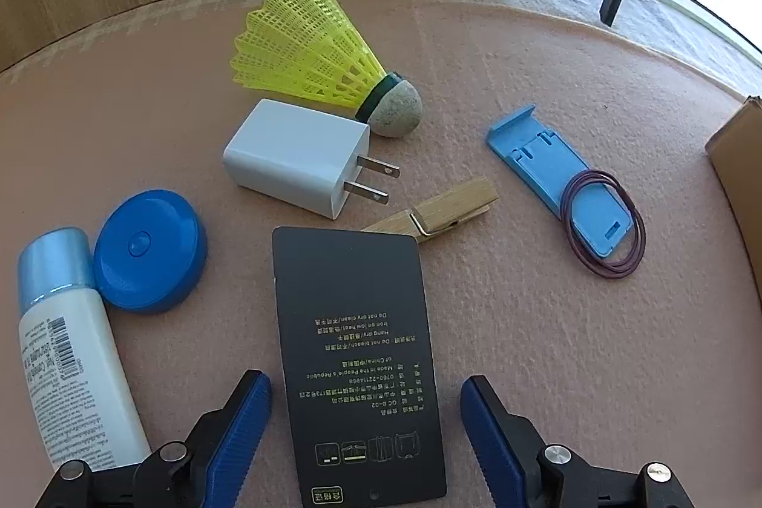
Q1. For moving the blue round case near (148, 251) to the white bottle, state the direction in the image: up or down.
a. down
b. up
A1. a. down

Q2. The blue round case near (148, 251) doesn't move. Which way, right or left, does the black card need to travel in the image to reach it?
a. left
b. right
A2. a. left

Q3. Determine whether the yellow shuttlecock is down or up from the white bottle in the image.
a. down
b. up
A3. b. up

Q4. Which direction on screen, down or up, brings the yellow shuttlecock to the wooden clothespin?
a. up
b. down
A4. b. down

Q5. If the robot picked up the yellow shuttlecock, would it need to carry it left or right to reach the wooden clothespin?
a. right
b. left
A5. a. right

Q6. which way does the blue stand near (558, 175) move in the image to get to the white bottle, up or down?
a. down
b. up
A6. a. down

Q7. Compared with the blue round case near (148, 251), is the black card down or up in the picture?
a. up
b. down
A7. b. down

